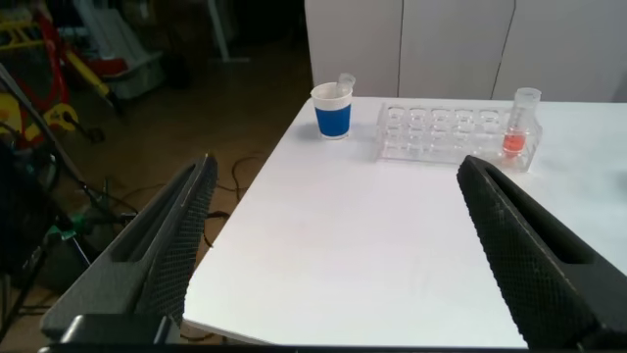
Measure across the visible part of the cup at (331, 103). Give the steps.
Real span ≈ 10.9 cm
Edge pixels: (331, 82), (331, 138)
Apparent span = 138 − 82 = 56 px
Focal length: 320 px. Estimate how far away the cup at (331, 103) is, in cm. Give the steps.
Depth = focal length × real span ÷ apparent span = 320 × 10.9 ÷ 56 = 62.3 cm
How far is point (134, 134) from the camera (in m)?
2.465
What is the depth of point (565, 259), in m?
0.079
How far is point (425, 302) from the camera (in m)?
0.351
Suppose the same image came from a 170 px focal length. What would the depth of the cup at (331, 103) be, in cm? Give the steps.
Depth = focal length × real span ÷ apparent span = 170 × 10.9 ÷ 56 = 33.1 cm
